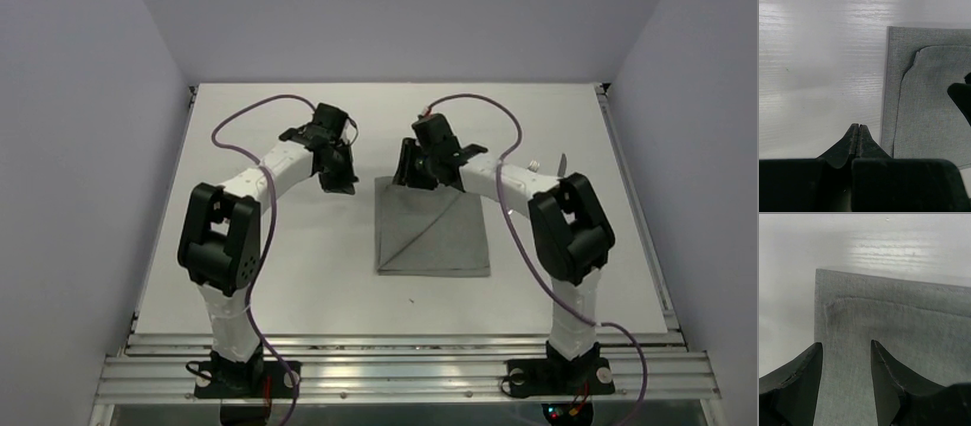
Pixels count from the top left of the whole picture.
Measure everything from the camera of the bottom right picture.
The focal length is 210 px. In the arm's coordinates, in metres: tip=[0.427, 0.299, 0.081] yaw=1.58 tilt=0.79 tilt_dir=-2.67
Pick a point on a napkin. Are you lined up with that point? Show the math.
Napkin: at (923, 327)
Where the gripper would land if lowered straight down: (869, 331)
Gap right in the image ≈ 0.046 m
Gap up in the image ≈ 0.008 m
Image right, in the arm's axes = (cos(yaw), sin(yaw)) = (cos(1.58), sin(1.58)) = (-0.009, 1.000)
Image up, in the arm's axes = (-sin(yaw), cos(yaw)) = (-1.000, -0.009)
Move = gap right × image right + gap up × image up = 0.046 × (-0.009, 1.000) + 0.008 × (-1.000, -0.009) = (-0.008, 0.046) m
Goal = tip + move = (0.427, 0.299) + (-0.008, 0.046) = (0.419, 0.345) m
Distance to move = √((-0.008)² + 0.046²) = 0.047 m
Lined up (within 0.02 m)? 0.047 ≥ 0.02, so no
